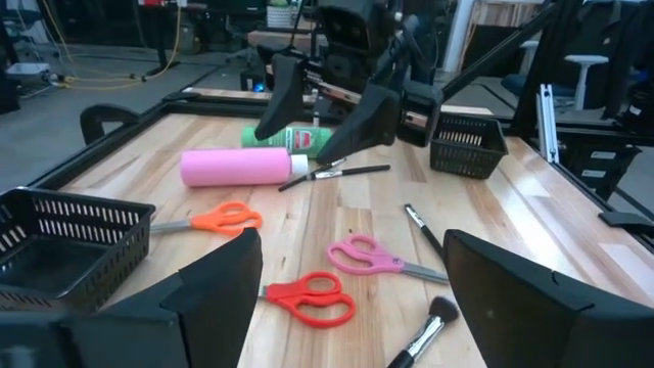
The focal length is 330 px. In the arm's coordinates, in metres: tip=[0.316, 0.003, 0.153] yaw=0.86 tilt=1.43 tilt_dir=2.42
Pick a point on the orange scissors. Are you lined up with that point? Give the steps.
Orange scissors: pixel (218, 217)
Spot straight below the gripper: below the image
Gap right in the image ≈ -0.132 m
Gap up in the image ≈ 0.230 m
Image right, in the arm's axes = (cos(yaw), sin(yaw)) = (cos(0.86), sin(0.86)) = (0.652, 0.758)
Image up, in the arm's axes = (-sin(yaw), cos(yaw)) = (-0.758, 0.652)
Move = gap right × image right + gap up × image up = -0.132 × (0.652, 0.758) + 0.230 × (-0.758, 0.652) = (-0.260, 0.050) m
Goal = tip + move = (0.316, 0.003) + (-0.260, 0.050) = (0.056, 0.053) m
Length of the move = √((-0.260)² + 0.050²) = 0.265 m
Lined up (within 0.02 m)? 0.265 ≥ 0.02, so no
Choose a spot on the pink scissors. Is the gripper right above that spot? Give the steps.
Pink scissors: pixel (365, 255)
Spot straight below the gripper: below the image
Gap right in the image ≈ 0.033 m
Gap up in the image ≈ 0.180 m
Image right, in the arm's axes = (cos(yaw), sin(yaw)) = (cos(0.86), sin(0.86)) = (0.652, 0.758)
Image up, in the arm's axes = (-sin(yaw), cos(yaw)) = (-0.758, 0.652)
Move = gap right × image right + gap up × image up = 0.033 × (0.652, 0.758) + 0.180 × (-0.758, 0.652) = (-0.115, 0.142) m
Goal = tip + move = (0.316, 0.003) + (-0.115, 0.142) = (0.201, 0.145) m
Length of the move = √((-0.115)² + 0.142²) = 0.183 m
Lined up (within 0.02 m)? 0.183 ≥ 0.02, so no
